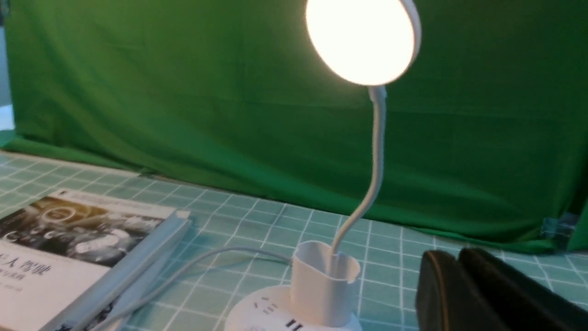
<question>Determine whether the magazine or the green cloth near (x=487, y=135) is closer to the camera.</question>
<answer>The magazine</answer>
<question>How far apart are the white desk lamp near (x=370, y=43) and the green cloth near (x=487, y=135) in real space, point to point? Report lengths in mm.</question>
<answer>373 mm</answer>
